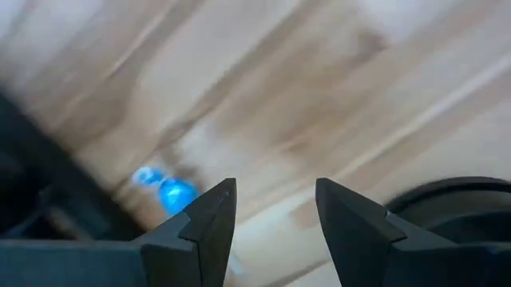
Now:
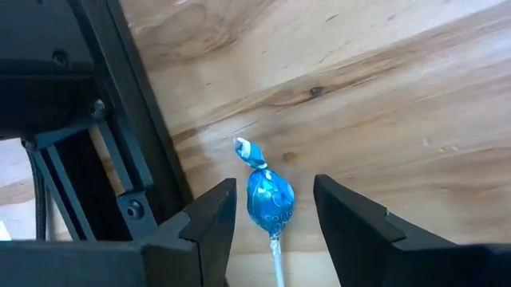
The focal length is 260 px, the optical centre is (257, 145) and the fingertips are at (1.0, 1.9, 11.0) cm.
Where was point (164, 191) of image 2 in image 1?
[118, 230]
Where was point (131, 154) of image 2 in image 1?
[85, 217]
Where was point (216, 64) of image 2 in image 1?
[119, 131]
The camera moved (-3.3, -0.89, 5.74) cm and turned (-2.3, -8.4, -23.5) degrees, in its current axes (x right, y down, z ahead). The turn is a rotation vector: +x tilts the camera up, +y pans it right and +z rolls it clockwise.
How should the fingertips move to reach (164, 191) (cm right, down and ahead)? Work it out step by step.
In image 1: (118, 230)
Lens distortion: small
Corrected for the turn = (118, 230) rotated by (2.3, 8.4, 23.5) degrees = (146, 163)
Parallax in y = 163 - 191 = -28 px
Pixels from centre = 163 - 145 = 18 px
Depth = (focal length * move down - pixels from centre * move ahead) / parallax = (260 * (-0.89) - 18 * 5.74) / (-28) = (-231.4 - 103.32) / (-28) = -334.72 / (-28) = 12.0 cm
Right of the camera = (x - centre x) * depth / focal length = (164 - 257) * 12.0 / 260 = -4.3 cm
Down from the camera = (y - centre y) * depth / focal length = (191 - 145) * 12.0 / 260 = 2.1 cm
Offset = (right, down, depth) - fingertips = (-4.3, 2.1, 12.0) - (1.0, 1.9, 11.0) = (-5.3, 0.2, 1.0) cm
Between the fingers? no
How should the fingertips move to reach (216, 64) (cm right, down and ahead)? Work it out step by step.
In image 1: (119, 131)
Lens distortion: small
Corrected for the turn = (119, 131) rotated by (2.3, 8.4, 23.5) degrees = (181, 78)
Parallax in x = 181 - 216 = -35 px
Pixels from centre = 181 - 257 = -76 px
Depth = (focal length * move right - pixels from centre * move ahead) / parallax = (260 * (-3.3) - (-76) * 5.74) / (-35) = (-858 - (-436.24)) / (-35) = -421.76 / (-35) = 12.1 cm
Right of the camera = (x - centre x) * depth / focal length = (216 - 257) * 12.1 / 260 = -1.9 cm
Down from the camera = (y - centre y) * depth / focal length = (64 - 145) * 12.1 / 260 = -3.8 cm
Offset = (right, down, depth) - fingertips = (-1.9, -3.8, 12.1) - (1.0, 1.9, 11.0) = (-2.9, -5.7, 1.1) cm
Between the fingers? no
